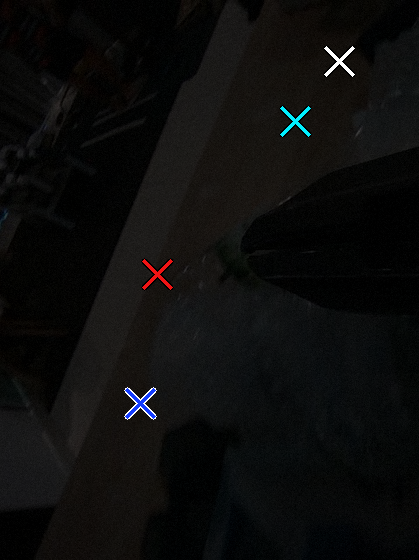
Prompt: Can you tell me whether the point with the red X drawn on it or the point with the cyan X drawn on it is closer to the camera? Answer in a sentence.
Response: The point with the cyan X drawn on it is the nearer one.

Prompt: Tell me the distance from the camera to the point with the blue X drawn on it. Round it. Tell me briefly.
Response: Roughly 34 centimeters.

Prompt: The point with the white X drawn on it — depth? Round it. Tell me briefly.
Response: Depth: 28 centimeters.

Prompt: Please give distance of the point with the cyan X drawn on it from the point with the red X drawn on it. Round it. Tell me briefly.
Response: Somewhere around 20 centimeters.

